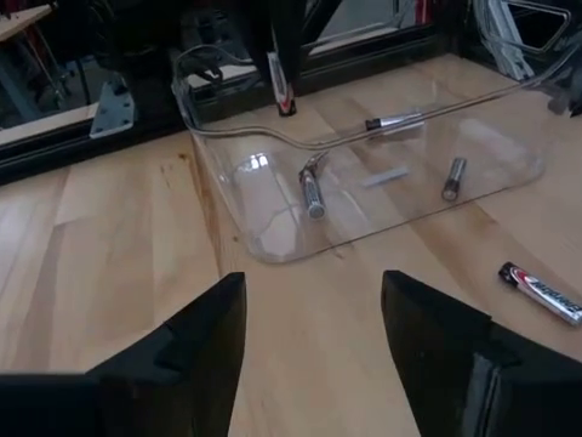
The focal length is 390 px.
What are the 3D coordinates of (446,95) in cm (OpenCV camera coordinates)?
(15.8, -12.5, 40.7)

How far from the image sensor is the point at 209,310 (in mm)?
80

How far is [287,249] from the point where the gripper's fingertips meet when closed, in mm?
159

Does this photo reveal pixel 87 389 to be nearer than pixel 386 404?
Yes

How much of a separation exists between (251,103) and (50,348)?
321 mm

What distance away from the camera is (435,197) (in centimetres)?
28.8

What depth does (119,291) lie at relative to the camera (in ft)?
0.880

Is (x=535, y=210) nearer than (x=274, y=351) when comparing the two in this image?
No

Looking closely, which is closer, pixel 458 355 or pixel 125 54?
pixel 458 355

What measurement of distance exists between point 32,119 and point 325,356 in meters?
2.721

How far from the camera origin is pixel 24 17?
2.074 m

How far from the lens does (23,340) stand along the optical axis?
0.813 feet

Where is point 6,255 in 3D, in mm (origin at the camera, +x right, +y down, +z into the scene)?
(-245, 32, 323)

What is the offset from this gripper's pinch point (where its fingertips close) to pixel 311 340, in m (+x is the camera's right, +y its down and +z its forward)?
(0.006, 0.047, 0.107)

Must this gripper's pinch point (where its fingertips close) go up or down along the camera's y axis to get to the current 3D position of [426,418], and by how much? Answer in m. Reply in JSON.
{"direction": "down", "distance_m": 0.021}

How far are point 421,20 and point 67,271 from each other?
50.4 cm

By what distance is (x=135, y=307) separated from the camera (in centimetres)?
25.5

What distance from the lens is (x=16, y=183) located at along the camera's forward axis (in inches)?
16.56

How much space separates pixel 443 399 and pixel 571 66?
0.252 meters

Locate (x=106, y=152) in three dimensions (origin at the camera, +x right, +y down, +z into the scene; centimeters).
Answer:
(-21.0, -7.5, 43.5)

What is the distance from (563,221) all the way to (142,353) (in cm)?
27.5

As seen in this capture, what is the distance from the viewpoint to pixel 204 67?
0.454 meters

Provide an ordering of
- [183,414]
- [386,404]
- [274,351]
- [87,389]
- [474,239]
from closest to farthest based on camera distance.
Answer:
[87,389], [183,414], [386,404], [274,351], [474,239]

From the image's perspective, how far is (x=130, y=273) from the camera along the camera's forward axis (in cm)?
28.1

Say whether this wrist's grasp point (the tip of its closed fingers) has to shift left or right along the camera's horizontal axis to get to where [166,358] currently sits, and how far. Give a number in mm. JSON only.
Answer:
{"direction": "left", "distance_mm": 24}

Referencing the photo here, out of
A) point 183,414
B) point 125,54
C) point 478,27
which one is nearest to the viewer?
point 183,414

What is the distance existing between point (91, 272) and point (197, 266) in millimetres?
86
